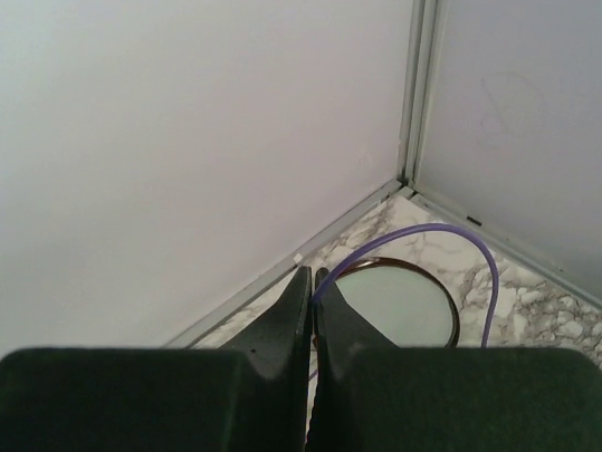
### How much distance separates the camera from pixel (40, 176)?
Roughly 0.400 m from the viewpoint.

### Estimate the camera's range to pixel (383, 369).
The camera is 0.033 m from pixel (383, 369).

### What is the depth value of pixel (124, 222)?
Maybe 0.486 m.

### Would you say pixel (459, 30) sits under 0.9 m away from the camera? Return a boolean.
true

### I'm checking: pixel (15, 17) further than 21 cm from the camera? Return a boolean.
true

